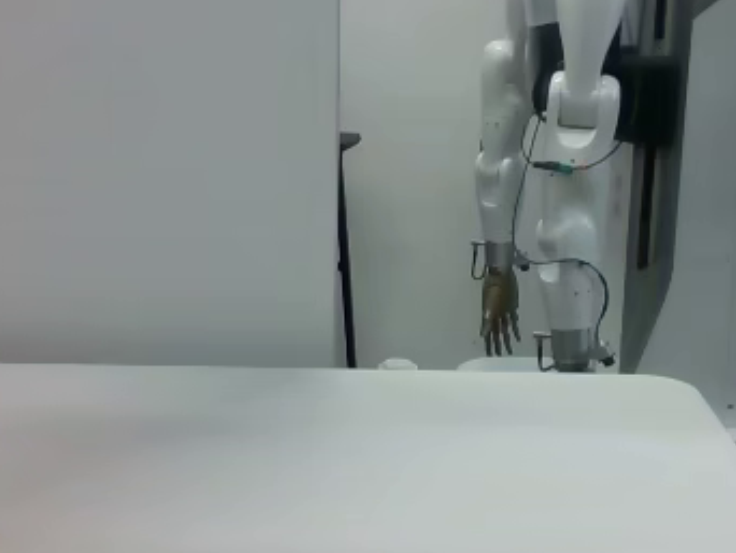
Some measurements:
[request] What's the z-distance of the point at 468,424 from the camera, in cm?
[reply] 72.9
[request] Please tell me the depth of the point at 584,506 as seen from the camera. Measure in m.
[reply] 0.625
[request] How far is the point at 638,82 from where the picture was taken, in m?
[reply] 2.028
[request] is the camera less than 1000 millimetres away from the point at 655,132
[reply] No.
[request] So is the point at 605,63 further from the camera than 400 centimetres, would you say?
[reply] No.
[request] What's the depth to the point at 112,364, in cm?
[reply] 82.3
